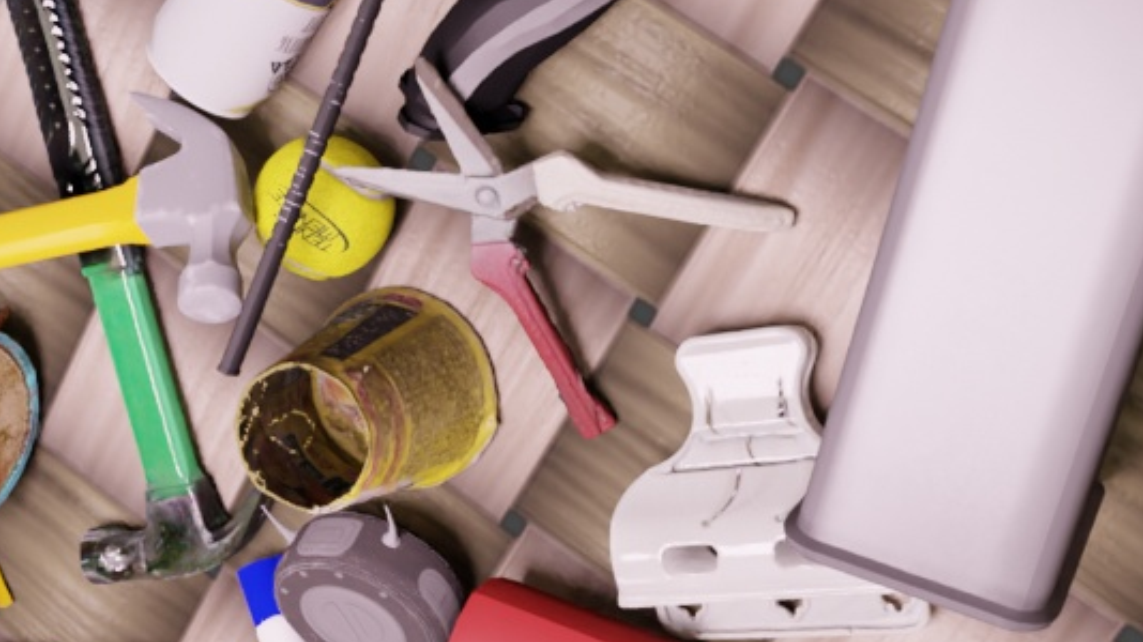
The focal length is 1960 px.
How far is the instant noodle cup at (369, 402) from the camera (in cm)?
90.2
